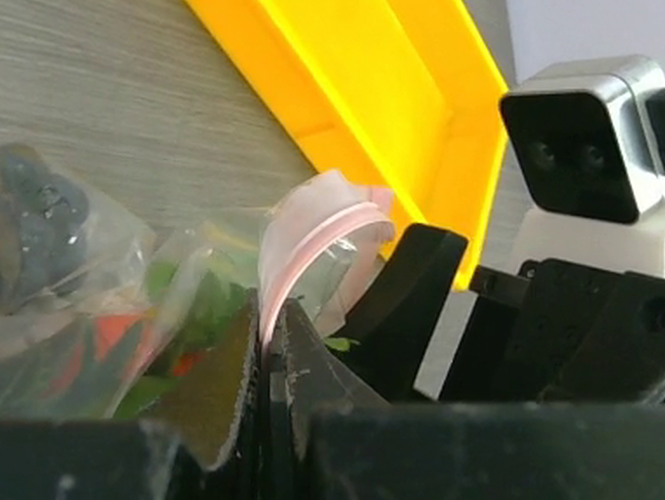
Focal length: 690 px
the spot at pixel (611, 178) or the spot at pixel (171, 140) farther away ... The spot at pixel (171, 140)
distance camera to the spot at pixel (443, 239) ... 212 mm
the spot at pixel (597, 215) range from camera ... 201 mm
the spot at pixel (448, 277) distance from lens ... 214 mm
